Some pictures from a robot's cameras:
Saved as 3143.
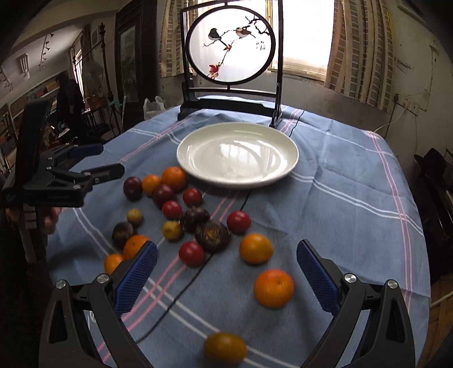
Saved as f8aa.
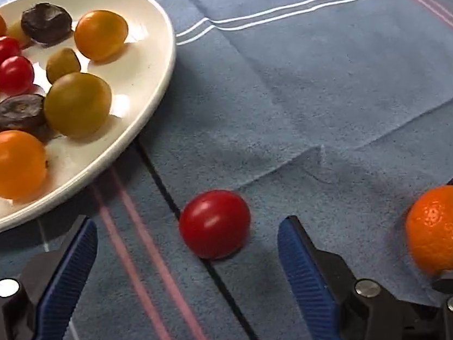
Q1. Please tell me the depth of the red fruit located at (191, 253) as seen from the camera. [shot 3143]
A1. Roughly 19.1 cm.

